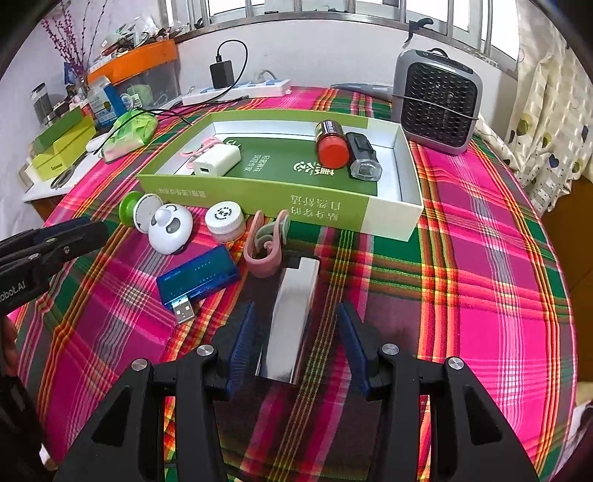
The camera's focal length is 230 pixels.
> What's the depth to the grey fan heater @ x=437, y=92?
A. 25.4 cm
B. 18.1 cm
B
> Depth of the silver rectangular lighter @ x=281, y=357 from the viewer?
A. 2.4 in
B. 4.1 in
B
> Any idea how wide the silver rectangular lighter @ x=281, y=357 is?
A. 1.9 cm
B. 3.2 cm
A
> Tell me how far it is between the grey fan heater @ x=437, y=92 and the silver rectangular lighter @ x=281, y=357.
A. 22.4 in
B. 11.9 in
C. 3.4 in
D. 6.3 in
B
